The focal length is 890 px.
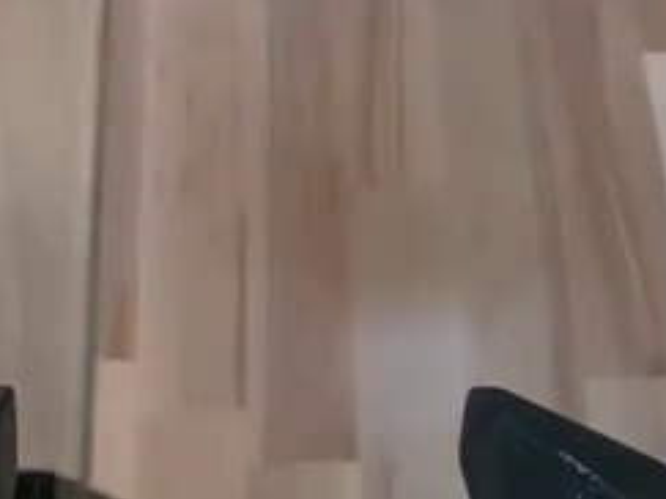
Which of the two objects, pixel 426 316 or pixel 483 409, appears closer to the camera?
pixel 483 409

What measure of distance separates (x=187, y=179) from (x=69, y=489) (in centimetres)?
22.7

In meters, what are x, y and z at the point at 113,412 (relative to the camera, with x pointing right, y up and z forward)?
(-0.093, -0.069, 0.364)

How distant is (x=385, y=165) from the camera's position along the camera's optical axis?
40.4 centimetres

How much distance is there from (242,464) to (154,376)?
5.2 cm

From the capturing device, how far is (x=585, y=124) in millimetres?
411

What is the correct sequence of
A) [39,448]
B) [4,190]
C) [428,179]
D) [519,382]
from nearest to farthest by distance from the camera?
[39,448] → [4,190] → [519,382] → [428,179]

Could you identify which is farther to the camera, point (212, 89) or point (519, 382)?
point (212, 89)

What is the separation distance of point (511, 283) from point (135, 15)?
0.220 m

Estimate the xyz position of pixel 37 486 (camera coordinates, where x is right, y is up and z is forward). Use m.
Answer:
(-0.062, -0.050, 0.178)

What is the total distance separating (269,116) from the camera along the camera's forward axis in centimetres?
41.4

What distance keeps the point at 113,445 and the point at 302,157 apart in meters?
0.152

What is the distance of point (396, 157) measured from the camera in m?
0.406

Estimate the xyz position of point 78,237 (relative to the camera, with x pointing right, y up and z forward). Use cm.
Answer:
(-6.9, 0.3, 23.3)

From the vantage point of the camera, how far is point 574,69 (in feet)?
1.381

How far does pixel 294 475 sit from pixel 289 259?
92 mm

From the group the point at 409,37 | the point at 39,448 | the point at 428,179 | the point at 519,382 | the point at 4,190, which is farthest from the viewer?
the point at 409,37

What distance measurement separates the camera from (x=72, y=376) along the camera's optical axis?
219mm

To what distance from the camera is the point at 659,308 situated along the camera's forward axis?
0.381 meters

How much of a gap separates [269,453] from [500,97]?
188 millimetres

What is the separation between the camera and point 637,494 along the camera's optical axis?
0.081m

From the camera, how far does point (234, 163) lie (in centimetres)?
40.5

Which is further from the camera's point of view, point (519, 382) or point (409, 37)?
point (409, 37)
